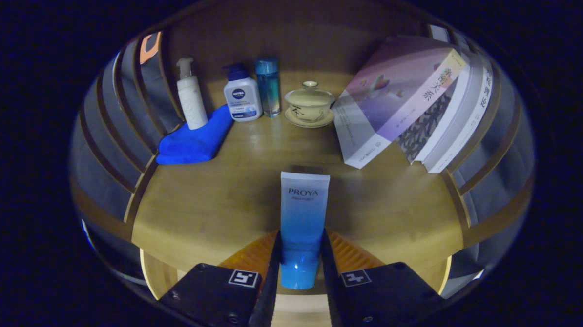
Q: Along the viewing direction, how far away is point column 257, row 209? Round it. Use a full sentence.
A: The distance from the camera to point column 257, row 209 is 16 cm.
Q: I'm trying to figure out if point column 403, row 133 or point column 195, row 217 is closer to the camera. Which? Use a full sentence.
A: Point column 403, row 133 and point column 195, row 217 differ in depth, and the closer of them is point column 195, row 217.
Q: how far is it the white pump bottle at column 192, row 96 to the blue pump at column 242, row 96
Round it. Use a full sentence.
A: Measured in 3D, the distance from the white pump bottle at column 192, row 96 to the blue pump at column 242, row 96 is 11 cm.
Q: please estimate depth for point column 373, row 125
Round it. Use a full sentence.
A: The distance from the camera to point column 373, row 125 is 15 cm.
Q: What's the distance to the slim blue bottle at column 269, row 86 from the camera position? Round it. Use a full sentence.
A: From the lens, the slim blue bottle at column 269, row 86 is about 24 cm away.
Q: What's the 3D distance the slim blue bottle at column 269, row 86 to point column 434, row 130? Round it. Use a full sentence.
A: A straight line from the slim blue bottle at column 269, row 86 to point column 434, row 130 would be 27 cm long.
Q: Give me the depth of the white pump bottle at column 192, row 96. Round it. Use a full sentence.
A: From the lens, the white pump bottle at column 192, row 96 is about 23 cm away.
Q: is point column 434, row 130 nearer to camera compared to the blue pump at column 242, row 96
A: yes
